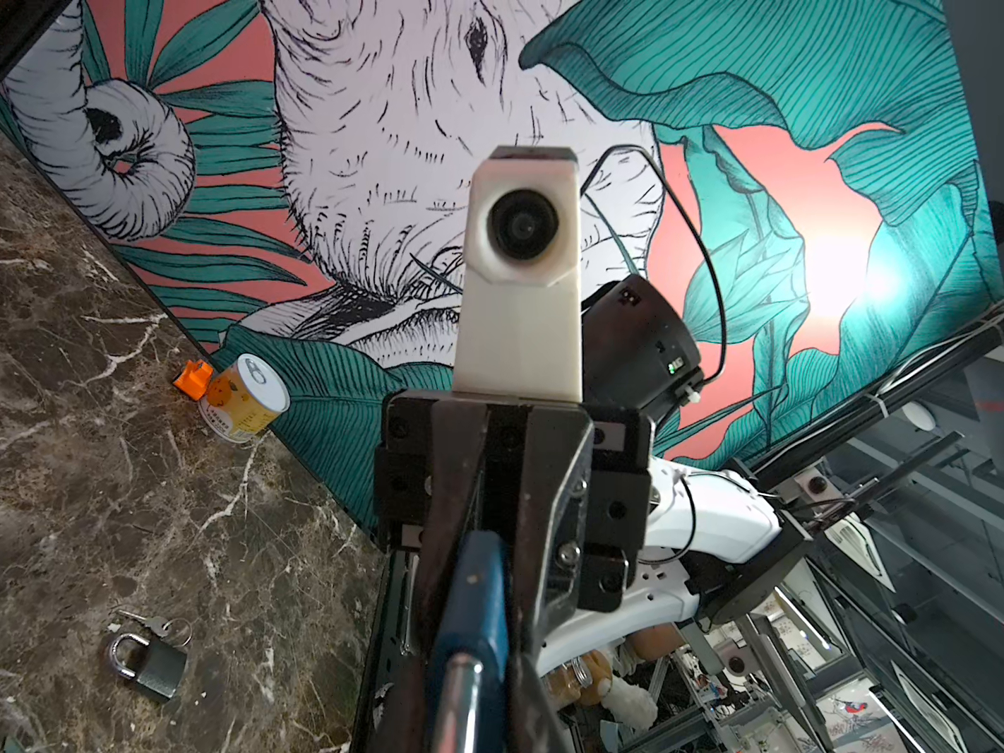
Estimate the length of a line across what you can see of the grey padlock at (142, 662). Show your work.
True size ~ 5.1 cm
Edge pixels: (109, 646), (179, 681)
Size in the image = sqrt((179 - 109)**2 + (681 - 646)**2) = 78 px
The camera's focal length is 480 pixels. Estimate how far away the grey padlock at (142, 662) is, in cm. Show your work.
Depth = focal length * true size / size in the image = 480 * 5.1 / 78 = 31.4 cm
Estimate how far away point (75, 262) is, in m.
0.488
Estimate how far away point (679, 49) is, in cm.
56.4
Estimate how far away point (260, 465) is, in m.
0.564
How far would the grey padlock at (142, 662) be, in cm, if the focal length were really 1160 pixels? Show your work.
Depth = focal length * true size / size in the image = 1160 * 5.1 / 78 = 75.8 cm
